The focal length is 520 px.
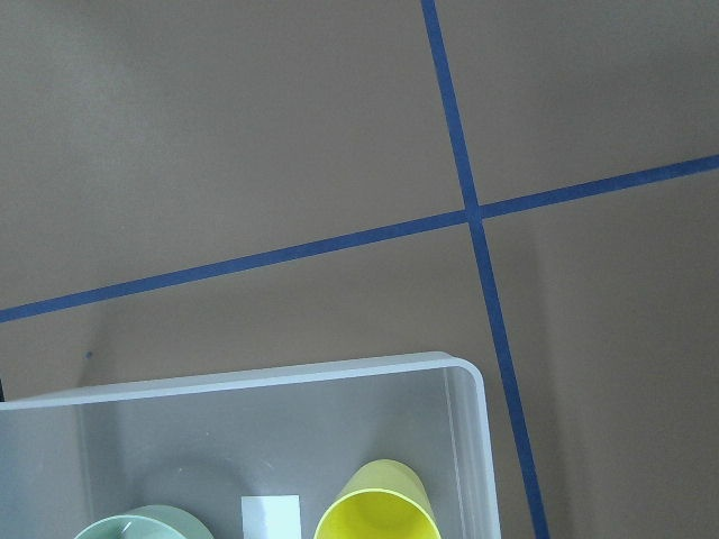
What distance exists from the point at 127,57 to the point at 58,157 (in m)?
0.10

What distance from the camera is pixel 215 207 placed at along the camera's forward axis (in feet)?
1.33

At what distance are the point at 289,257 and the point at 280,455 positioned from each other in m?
0.15

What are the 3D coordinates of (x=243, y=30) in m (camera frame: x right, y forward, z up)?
(-0.090, 0.404, 0.187)

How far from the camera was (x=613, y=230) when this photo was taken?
1.222ft

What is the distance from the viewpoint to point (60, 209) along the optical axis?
0.42 meters

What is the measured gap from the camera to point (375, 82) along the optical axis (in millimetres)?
393

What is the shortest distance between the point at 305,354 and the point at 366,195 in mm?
128

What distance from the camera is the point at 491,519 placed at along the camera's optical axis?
0.28 meters

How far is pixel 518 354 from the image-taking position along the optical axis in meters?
0.38

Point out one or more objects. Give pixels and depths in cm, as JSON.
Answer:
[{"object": "white label", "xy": [271, 519], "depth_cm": 39.5}]

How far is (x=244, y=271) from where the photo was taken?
0.40m

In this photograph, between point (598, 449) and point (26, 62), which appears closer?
point (598, 449)

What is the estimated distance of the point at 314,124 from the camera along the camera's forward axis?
1.303 ft

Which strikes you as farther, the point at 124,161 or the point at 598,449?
the point at 124,161

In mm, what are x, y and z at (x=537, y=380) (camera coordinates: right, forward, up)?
(128, 376, -77)

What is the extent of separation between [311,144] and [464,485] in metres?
0.28
